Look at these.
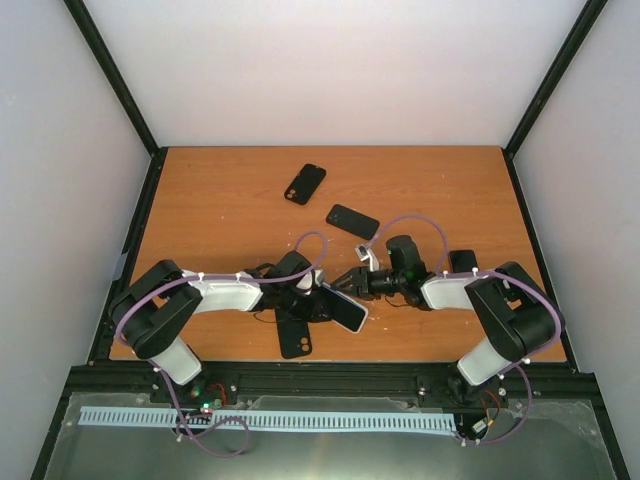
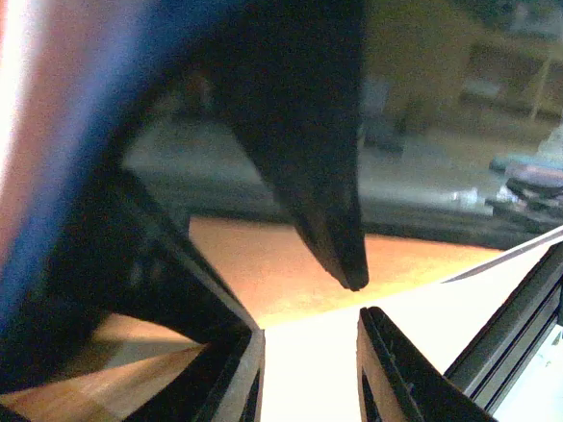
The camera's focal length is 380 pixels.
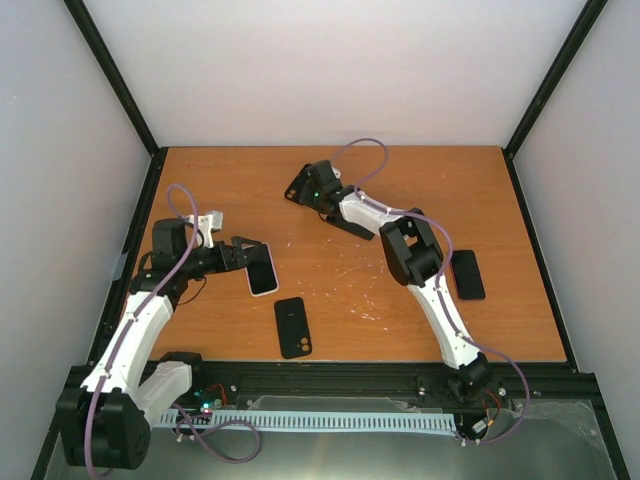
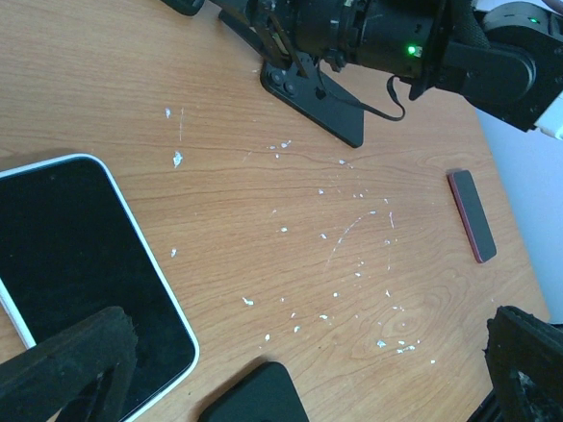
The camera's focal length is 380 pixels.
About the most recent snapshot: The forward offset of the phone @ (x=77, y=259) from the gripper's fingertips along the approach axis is 0.101 meters.
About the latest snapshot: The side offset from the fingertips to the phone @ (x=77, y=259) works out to 0.130 meters to the left.
